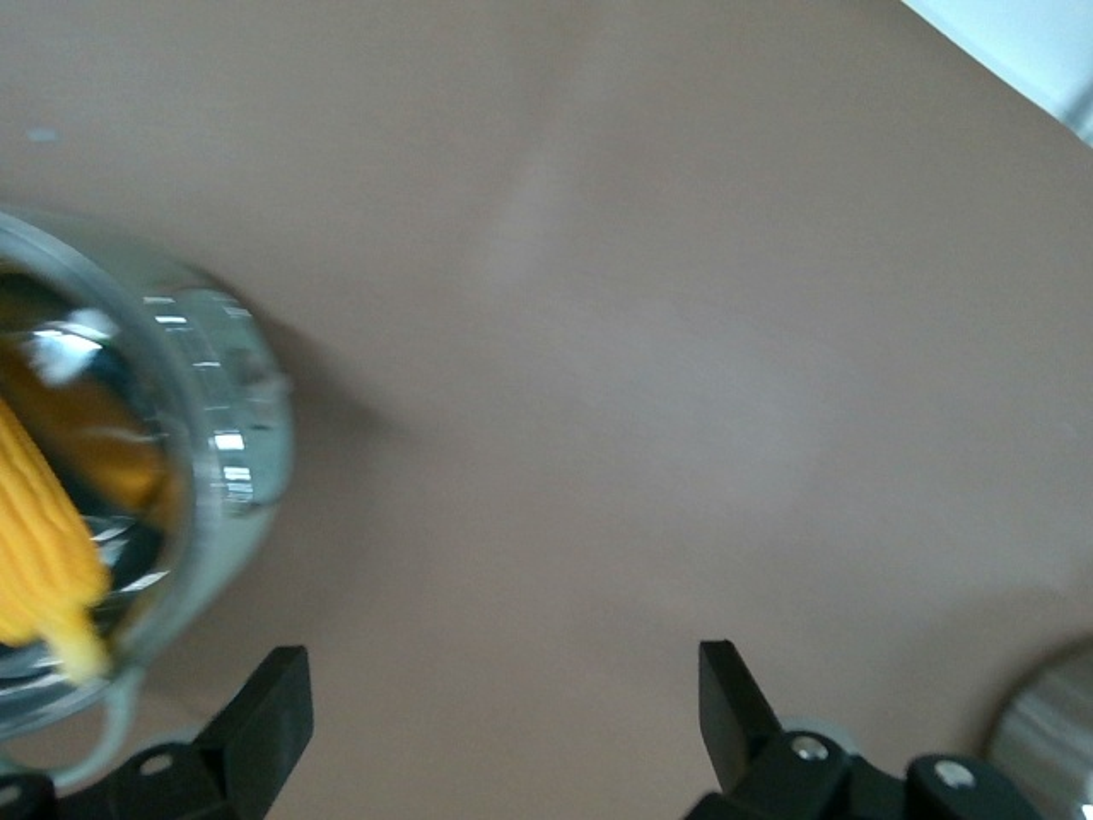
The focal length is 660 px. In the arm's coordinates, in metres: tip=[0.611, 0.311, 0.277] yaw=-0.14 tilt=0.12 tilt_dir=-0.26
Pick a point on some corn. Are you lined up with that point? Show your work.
Corn: at (55, 576)
Where the gripper would land: (479, 449)
Offset right in the image ≈ -0.185 m
Offset up in the image ≈ -0.024 m
Image right, in the arm's axes = (cos(yaw), sin(yaw)) = (cos(-0.14), sin(-0.14)) = (0.990, -0.140)
Image up, in the arm's axes = (-sin(yaw), cos(yaw)) = (0.140, 0.990)
Move = offset right × image right + offset up × image up = -0.185 × (0.990, -0.140) + (-0.024) × (0.140, 0.990) = (-0.187, 0.002) m
New position = tip + move = (0.611, 0.311) + (-0.187, 0.002) = (0.424, 0.313) m
Length of the move = √((-0.187)² + 0.002²) = 0.187 m
Lined up (within 0.02 m)? 0.187 ≥ 0.02, so no
